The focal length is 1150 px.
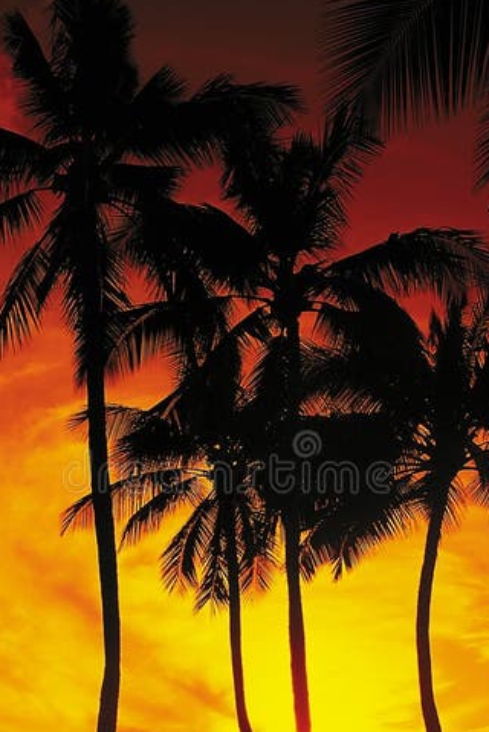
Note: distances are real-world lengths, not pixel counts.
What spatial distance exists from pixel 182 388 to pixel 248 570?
776 centimetres

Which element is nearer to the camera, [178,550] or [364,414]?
[364,414]

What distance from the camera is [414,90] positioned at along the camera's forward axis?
9.65m

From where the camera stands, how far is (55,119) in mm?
19663

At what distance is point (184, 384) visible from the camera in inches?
856

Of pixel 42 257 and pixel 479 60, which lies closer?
pixel 479 60

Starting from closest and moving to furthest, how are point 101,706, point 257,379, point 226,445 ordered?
point 101,706, point 257,379, point 226,445

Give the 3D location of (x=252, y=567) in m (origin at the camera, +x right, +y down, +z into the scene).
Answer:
(0.21, 4.97, 28.19)

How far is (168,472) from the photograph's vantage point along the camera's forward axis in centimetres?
2687

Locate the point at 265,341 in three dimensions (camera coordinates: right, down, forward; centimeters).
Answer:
(38, -45, 2165)

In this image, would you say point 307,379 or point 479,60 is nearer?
point 479,60

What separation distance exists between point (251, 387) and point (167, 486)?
7.21m

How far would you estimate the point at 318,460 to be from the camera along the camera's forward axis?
22.2 metres

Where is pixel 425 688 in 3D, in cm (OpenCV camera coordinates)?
(366, 651, 2291)

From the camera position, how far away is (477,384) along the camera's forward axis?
23.3m

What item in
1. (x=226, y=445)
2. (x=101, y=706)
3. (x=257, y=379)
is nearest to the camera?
(x=101, y=706)

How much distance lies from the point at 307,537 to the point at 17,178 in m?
10.5

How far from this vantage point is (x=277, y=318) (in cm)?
2142

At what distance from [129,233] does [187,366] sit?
9.48ft

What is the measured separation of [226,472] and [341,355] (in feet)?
13.4

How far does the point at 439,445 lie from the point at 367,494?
1.77 m

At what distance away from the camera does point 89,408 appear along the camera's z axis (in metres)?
18.9

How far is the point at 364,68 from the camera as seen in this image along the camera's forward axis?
9.54m
